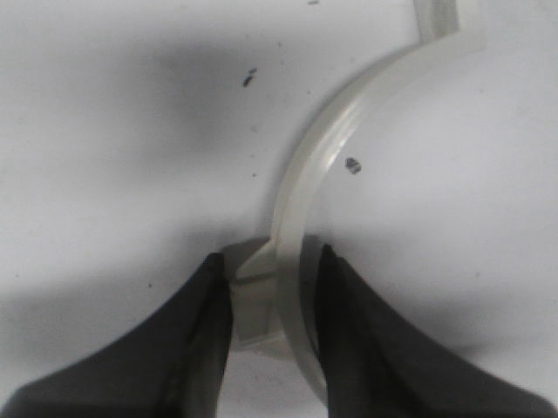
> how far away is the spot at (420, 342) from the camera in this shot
Approx. 79mm
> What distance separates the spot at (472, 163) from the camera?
Approx. 127mm
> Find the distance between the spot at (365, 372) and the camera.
Approx. 80mm
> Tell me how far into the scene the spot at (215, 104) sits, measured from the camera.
Approx. 117mm
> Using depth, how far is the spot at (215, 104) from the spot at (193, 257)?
Approx. 44mm
